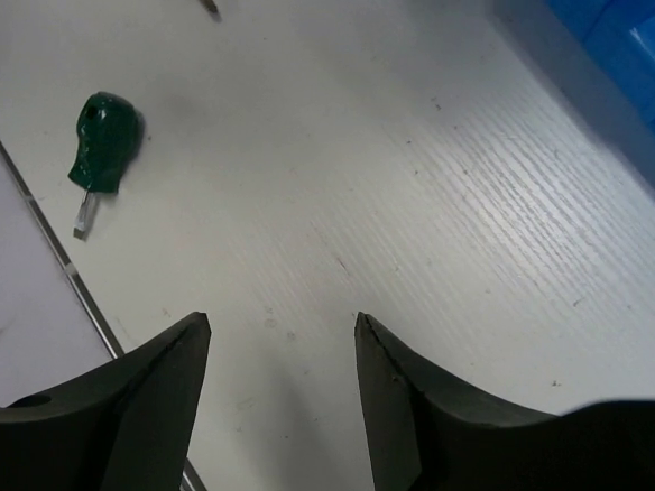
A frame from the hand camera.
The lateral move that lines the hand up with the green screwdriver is 11.3 cm left.
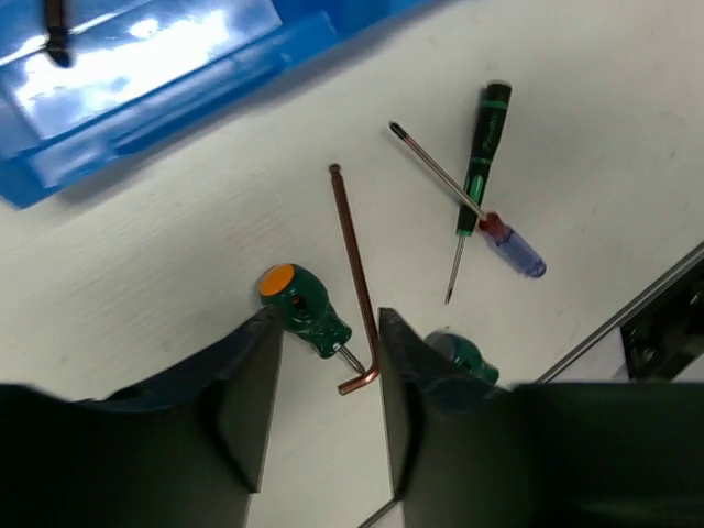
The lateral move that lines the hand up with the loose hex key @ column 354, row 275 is 1.2 cm right.
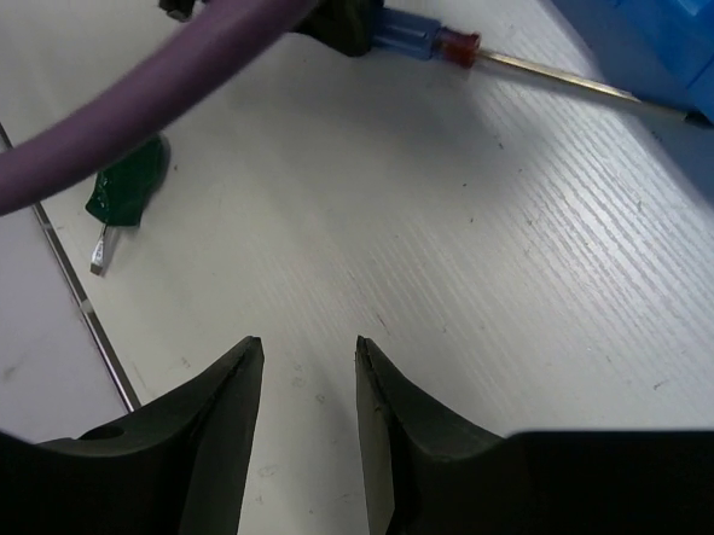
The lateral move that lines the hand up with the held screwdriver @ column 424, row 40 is 4.9 cm right.
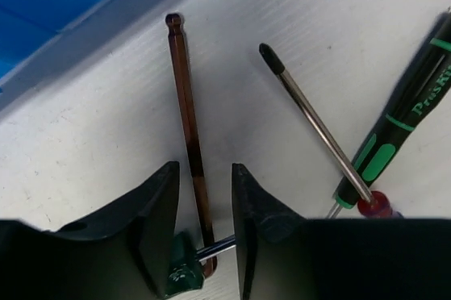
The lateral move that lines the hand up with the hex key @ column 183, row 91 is 0.8 cm left.
